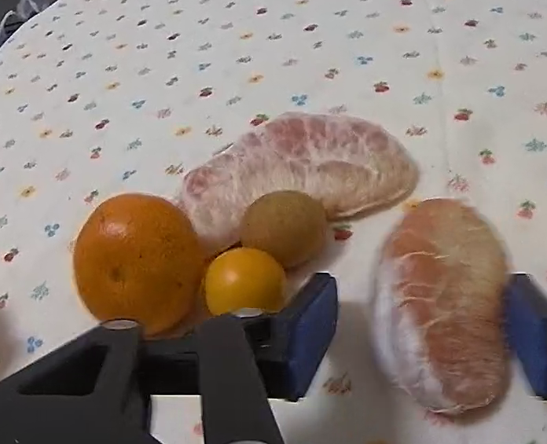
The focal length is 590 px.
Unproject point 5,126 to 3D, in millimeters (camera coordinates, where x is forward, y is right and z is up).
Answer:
(315, -160, 49)

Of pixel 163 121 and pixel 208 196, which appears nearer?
pixel 208 196

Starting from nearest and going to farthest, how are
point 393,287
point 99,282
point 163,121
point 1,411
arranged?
point 1,411 < point 393,287 < point 99,282 < point 163,121

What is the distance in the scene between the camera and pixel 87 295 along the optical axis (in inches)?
6.80

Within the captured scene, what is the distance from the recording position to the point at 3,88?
1.164 feet

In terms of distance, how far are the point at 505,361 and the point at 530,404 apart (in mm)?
17

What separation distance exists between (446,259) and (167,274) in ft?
0.256

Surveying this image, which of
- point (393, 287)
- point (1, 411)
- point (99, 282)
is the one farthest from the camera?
point (99, 282)

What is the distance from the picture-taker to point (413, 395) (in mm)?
137

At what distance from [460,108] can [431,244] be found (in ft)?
0.363

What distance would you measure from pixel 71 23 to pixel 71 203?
221 mm

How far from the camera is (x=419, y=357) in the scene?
0.130 m

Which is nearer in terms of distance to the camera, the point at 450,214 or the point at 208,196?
the point at 450,214

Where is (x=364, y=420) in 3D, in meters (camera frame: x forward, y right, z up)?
(0.149, 0.022, -0.053)

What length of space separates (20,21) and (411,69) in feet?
5.611

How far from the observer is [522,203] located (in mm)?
186

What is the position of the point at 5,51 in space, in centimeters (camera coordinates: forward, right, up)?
(40.1, -21.1, 11.8)

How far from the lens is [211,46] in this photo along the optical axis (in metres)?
0.320

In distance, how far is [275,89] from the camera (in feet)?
0.889

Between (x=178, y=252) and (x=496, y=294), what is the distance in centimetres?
8.8

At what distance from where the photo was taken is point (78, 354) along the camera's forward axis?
3.52 inches

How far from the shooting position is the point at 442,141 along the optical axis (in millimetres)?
217

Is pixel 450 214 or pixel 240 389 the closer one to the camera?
pixel 240 389
